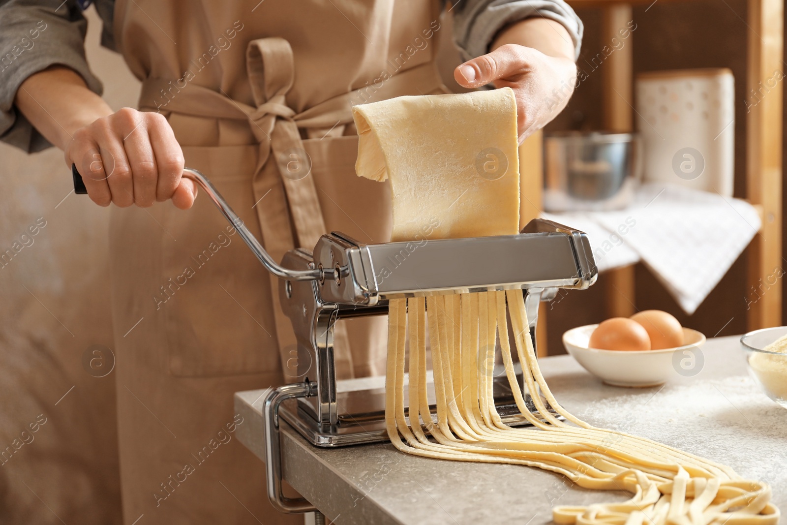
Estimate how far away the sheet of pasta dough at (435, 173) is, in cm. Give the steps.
Endpoints: (355, 163), (518, 163)
Real span ≈ 12.0 cm
Apparent span = 518 − 355 = 163 px
Focal length ≈ 1770 px
Distance = focal length × real span / apparent span = 1770 × 12.0 / 163 = 130.3 cm
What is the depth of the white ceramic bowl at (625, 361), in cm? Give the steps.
Endpoints: (562, 339), (704, 343)
Real span ≈ 11.8 cm
Apparent span = √((704 − 562)² + (343 − 339)²) = 142 px
Distance = focal length × real span / apparent span = 1770 × 11.8 / 142 = 147.1 cm
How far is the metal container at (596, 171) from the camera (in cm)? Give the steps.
Endpoints: (545, 169), (637, 169)
Real span ≈ 11.3 cm
Apparent span = 637 − 545 = 92 px
Distance = focal length × real span / apparent span = 1770 × 11.3 / 92 = 217.4 cm
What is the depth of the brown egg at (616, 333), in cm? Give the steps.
Endpoints: (588, 343), (650, 343)
Real span ≈ 5.2 cm
Apparent span = 650 − 588 = 62 px
Distance = focal length × real span / apparent span = 1770 × 5.2 / 62 = 148.5 cm
